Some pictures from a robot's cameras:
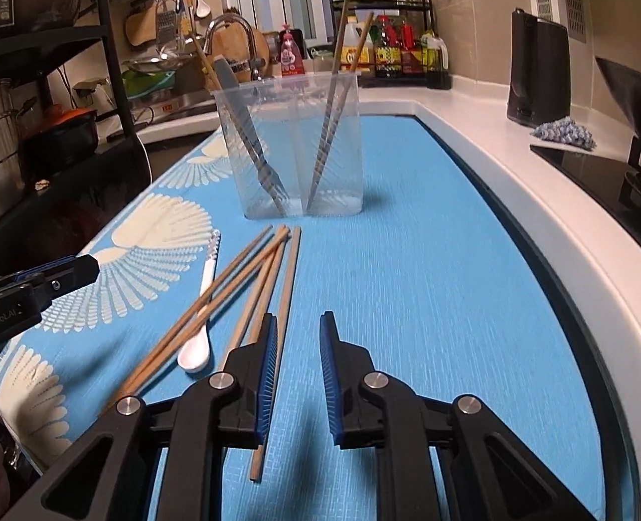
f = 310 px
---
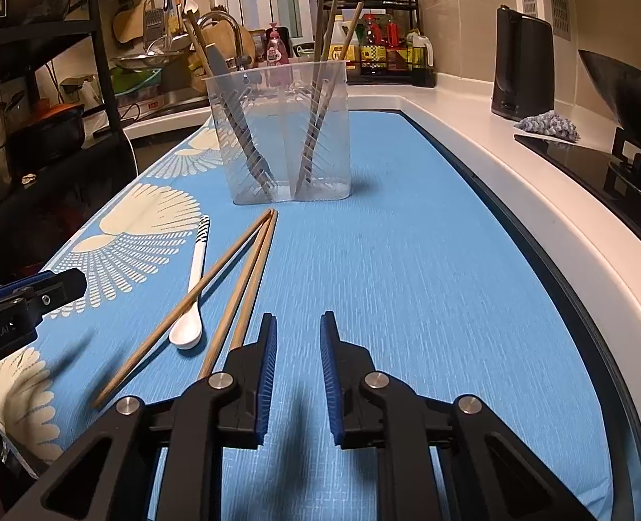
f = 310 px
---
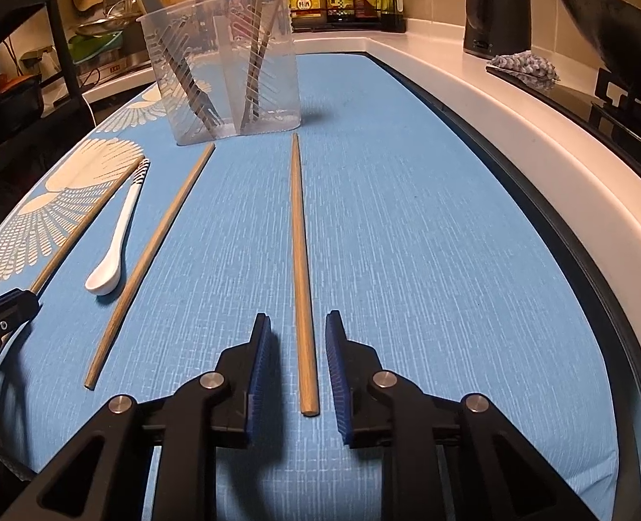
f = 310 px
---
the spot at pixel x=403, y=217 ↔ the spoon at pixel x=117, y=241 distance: 18.5 cm
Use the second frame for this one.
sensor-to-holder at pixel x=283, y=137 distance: 30.0 cm
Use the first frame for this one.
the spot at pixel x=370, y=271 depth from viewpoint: 25.6 cm
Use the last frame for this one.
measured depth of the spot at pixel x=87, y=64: 74.9 cm
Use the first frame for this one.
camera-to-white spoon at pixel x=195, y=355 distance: 18.4 cm
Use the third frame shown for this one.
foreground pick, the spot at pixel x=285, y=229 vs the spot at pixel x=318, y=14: The spot at pixel x=285, y=229
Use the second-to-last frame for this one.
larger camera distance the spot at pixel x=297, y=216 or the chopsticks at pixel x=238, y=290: The spot at pixel x=297, y=216
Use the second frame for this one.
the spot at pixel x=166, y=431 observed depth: 6.4 cm
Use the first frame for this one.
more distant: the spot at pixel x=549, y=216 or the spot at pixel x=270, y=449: The spot at pixel x=549, y=216
